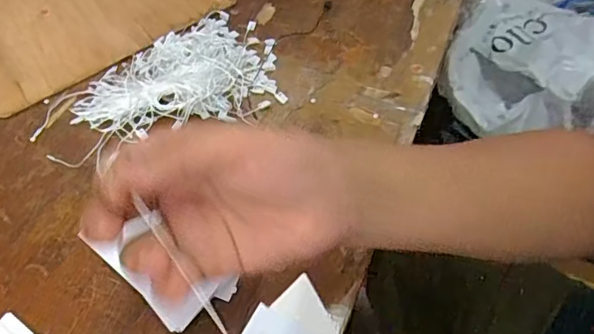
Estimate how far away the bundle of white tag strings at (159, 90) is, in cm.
42.3
